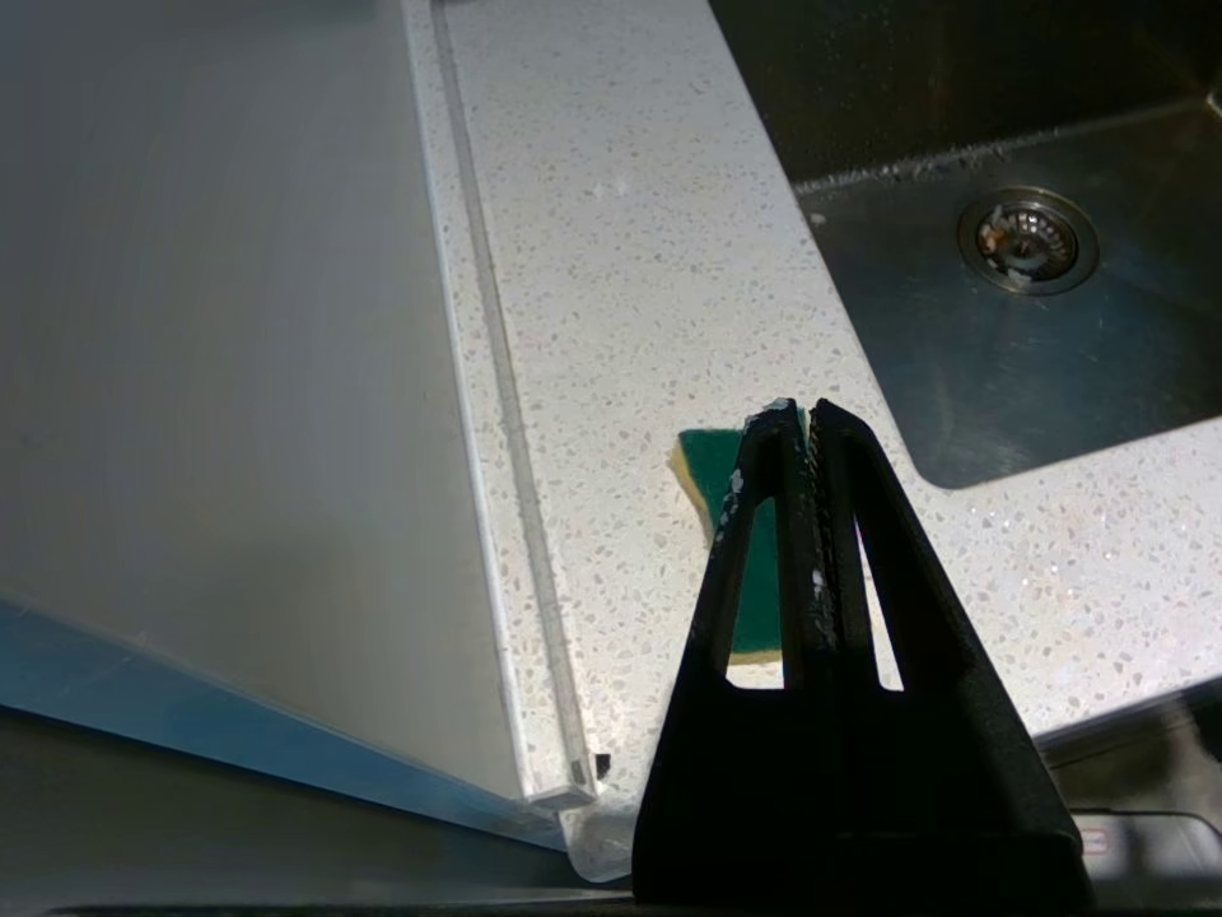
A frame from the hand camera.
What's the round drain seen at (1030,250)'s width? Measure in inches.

4.4

